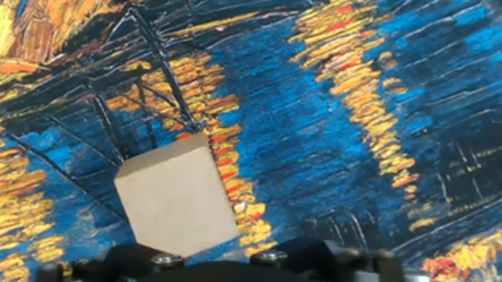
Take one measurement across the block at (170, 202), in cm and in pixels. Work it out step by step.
Physical size ≈ 6.0 cm
Opposite edges: (128, 219), (222, 183)
Apparent size = √((222 - 128)² + (219 - 183)²) = 101 px
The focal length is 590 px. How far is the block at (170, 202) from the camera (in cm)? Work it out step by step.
Distance from the camera = focal length × physical size / apparent size = 590 × 6.0 / 101 = 35.0 cm
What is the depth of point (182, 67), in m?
0.407
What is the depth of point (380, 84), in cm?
41.7
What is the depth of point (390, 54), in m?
0.415
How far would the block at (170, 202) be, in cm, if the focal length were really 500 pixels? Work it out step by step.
Distance from the camera = focal length × physical size / apparent size = 500 × 6.0 / 101 = 29.7 cm
